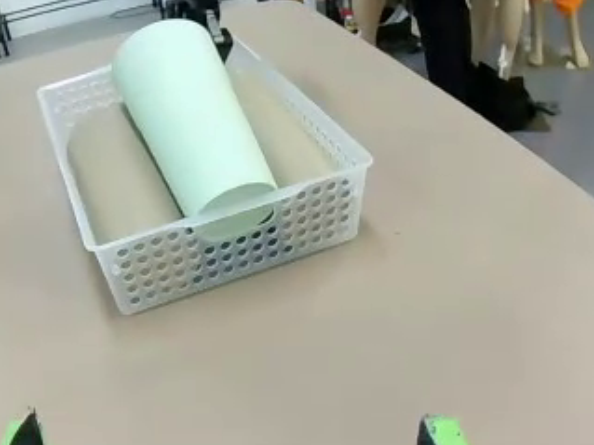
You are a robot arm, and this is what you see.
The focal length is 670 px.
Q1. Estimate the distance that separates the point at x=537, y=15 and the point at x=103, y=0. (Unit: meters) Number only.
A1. 2.527

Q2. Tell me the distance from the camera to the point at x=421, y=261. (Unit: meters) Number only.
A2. 0.498

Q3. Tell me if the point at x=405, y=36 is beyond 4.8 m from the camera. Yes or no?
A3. no

